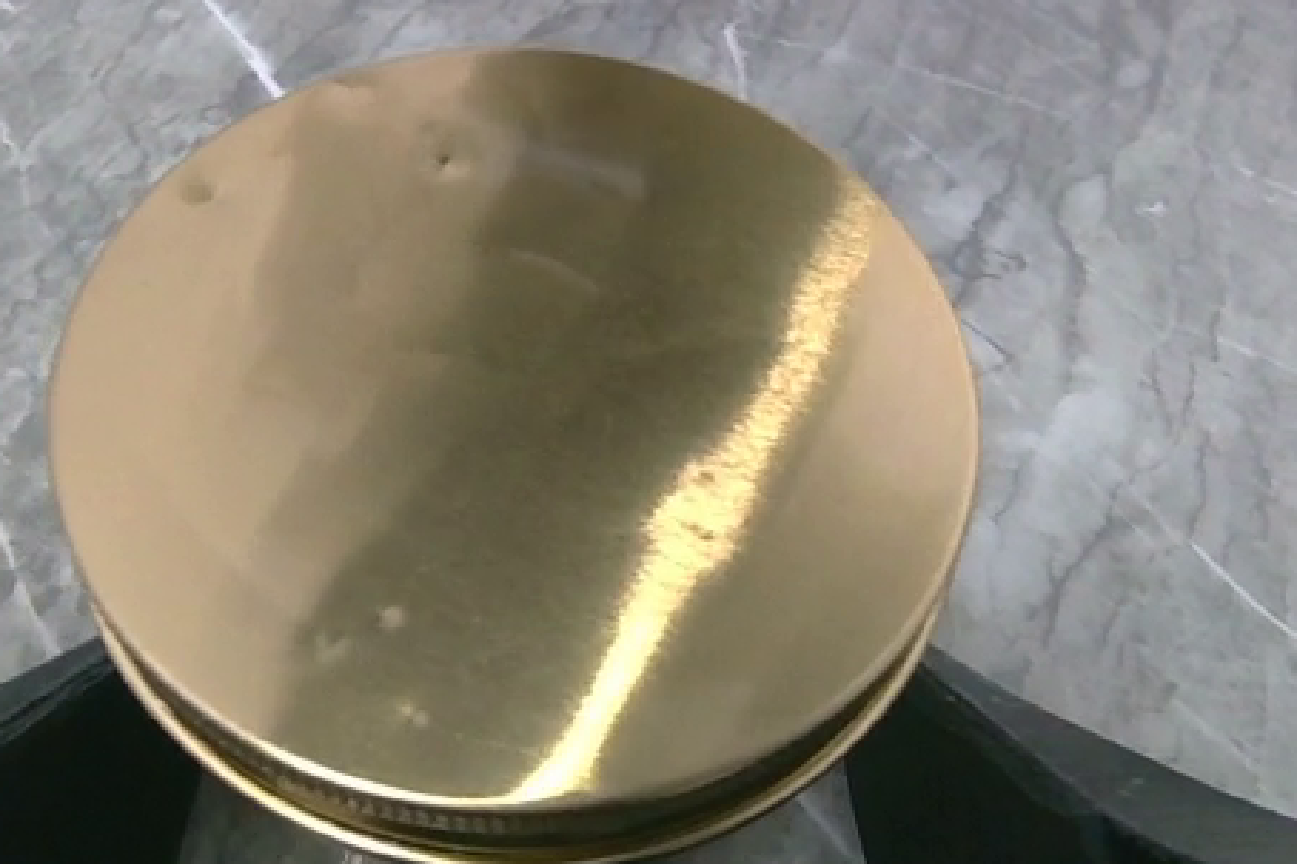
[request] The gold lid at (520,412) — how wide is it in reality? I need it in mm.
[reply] 77
